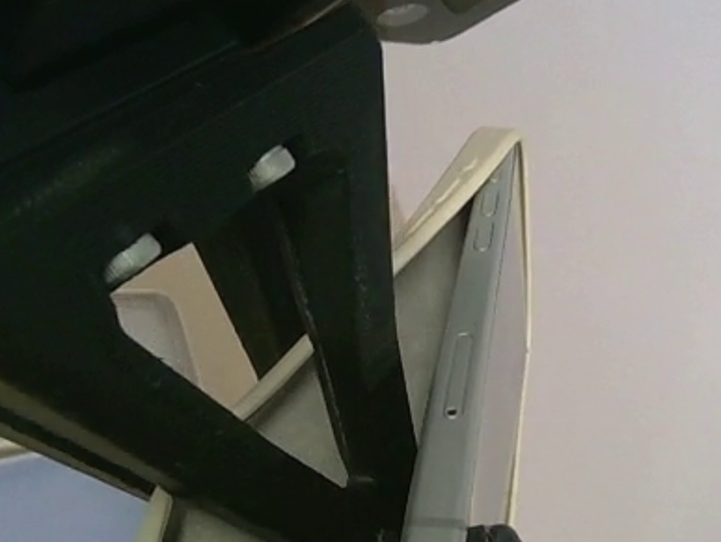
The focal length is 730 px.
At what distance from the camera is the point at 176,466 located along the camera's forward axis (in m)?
0.08

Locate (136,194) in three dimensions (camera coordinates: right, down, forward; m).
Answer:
(-0.021, -0.007, 0.073)

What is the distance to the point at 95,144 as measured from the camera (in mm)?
71

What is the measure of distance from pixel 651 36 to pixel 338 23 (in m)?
0.48

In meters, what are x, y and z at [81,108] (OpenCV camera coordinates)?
(-0.026, -0.015, 0.071)

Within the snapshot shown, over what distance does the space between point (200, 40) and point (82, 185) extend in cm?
2.1

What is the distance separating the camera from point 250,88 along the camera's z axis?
8.2 cm

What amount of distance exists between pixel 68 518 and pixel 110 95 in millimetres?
312

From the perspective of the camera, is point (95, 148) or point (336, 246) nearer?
point (95, 148)

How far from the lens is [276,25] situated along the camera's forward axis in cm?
8.2

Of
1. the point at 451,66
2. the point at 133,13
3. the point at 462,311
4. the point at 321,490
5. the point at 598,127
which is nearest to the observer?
the point at 133,13

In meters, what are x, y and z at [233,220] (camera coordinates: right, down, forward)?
(-0.020, -0.008, 0.118)

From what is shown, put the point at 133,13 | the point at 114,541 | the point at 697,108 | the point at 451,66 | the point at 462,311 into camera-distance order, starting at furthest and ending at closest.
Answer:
the point at 451,66
the point at 697,108
the point at 114,541
the point at 462,311
the point at 133,13

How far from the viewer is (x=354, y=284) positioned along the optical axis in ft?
0.33

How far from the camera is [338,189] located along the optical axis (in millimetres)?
98

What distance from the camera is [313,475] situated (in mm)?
96

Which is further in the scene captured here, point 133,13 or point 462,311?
point 462,311

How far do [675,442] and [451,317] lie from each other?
42.8cm

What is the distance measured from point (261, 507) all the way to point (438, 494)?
0.072 feet

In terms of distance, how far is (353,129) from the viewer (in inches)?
3.73

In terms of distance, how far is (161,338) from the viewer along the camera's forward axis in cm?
41.7

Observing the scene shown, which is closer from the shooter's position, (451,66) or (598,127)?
(598,127)

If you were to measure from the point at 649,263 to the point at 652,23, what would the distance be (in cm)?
16.9
